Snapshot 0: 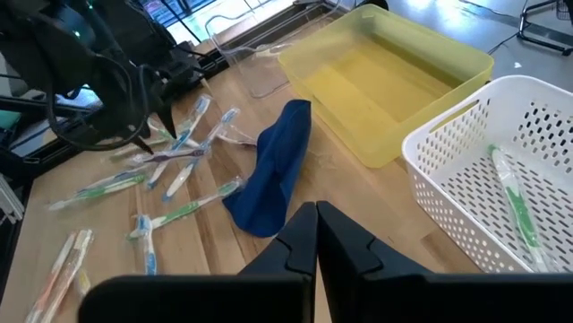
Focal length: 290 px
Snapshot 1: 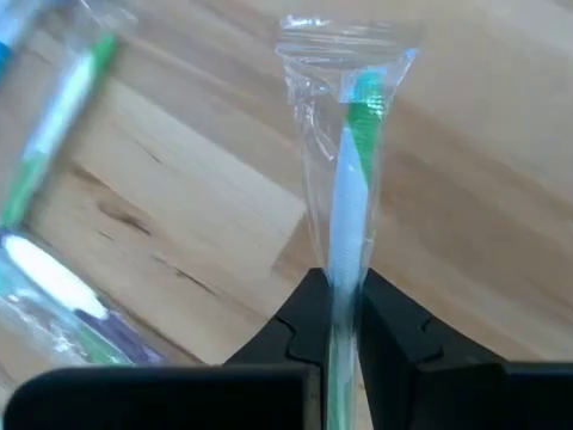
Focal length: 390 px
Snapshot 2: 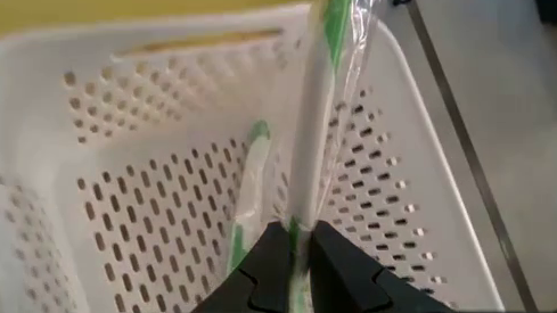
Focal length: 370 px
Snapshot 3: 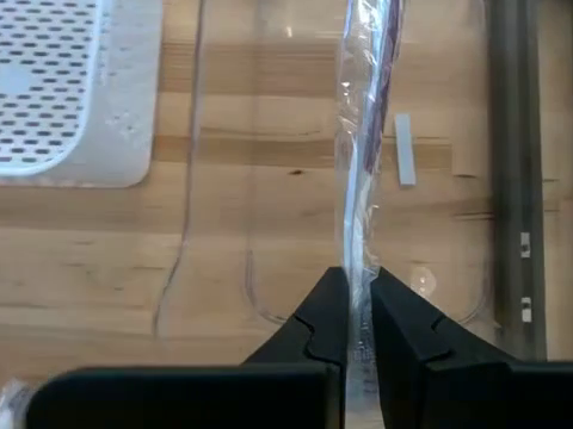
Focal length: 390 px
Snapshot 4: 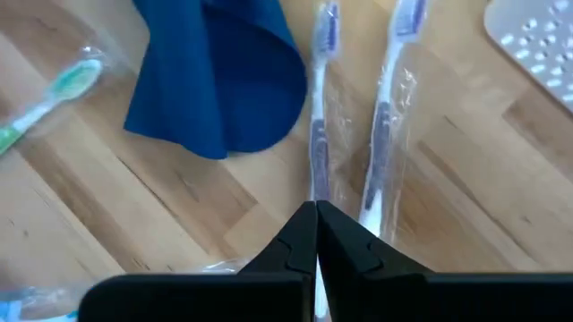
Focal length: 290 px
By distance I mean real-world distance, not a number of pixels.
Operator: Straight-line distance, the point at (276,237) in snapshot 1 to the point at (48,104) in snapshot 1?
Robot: It comes to 12.2 cm.
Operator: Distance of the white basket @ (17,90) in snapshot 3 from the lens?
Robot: 25.0 cm from the camera.
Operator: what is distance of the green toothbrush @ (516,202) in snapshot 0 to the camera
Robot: Its depth is about 27.9 cm.
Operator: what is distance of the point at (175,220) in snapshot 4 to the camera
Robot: About 17.2 cm from the camera.
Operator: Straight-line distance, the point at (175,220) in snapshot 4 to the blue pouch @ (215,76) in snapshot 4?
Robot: Roughly 8.8 cm in a straight line.
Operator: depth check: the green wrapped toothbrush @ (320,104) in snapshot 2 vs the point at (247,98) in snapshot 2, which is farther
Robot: The point at (247,98) in snapshot 2, by depth.
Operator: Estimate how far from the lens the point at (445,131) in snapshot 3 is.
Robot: Maybe 23.5 cm.
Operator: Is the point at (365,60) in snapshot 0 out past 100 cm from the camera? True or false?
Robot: false
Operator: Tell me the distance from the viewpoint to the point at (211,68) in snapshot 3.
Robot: Roughly 24.8 cm.
